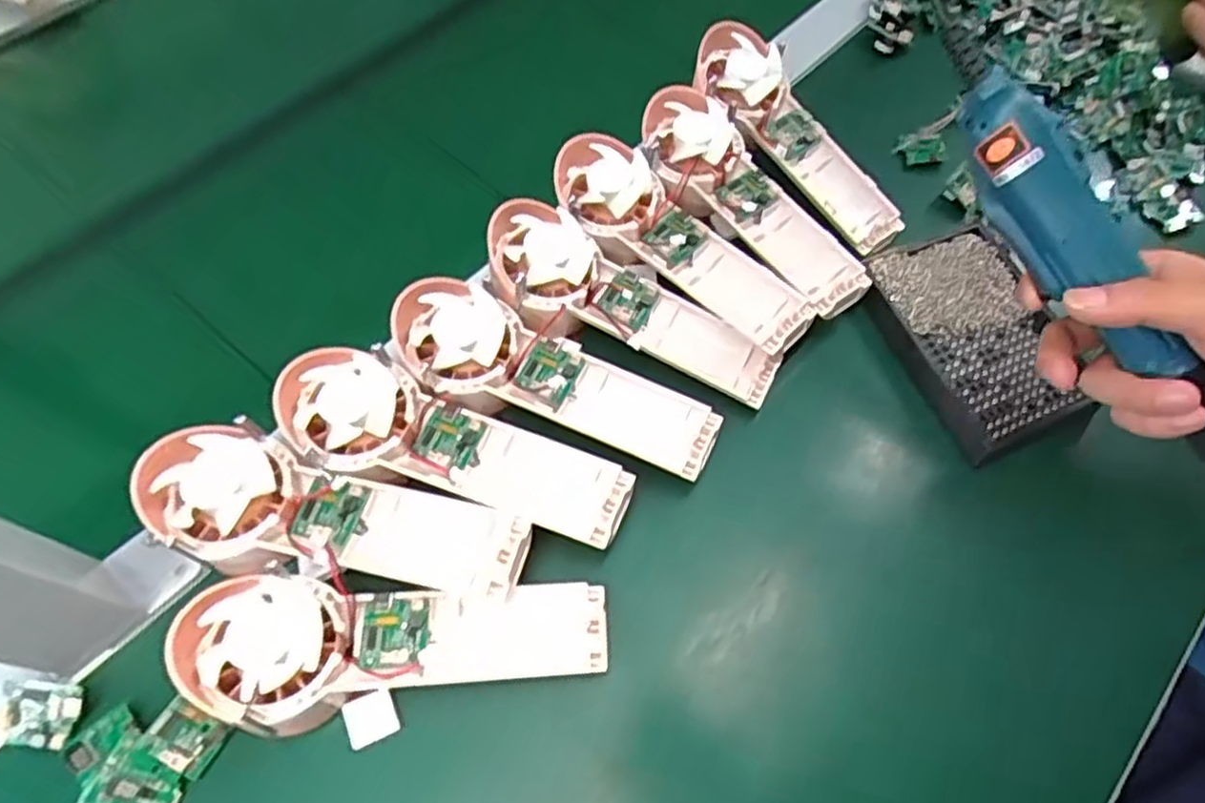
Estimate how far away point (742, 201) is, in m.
0.438
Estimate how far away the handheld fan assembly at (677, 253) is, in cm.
44.1
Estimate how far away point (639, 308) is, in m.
0.403
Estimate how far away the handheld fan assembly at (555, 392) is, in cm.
39.9
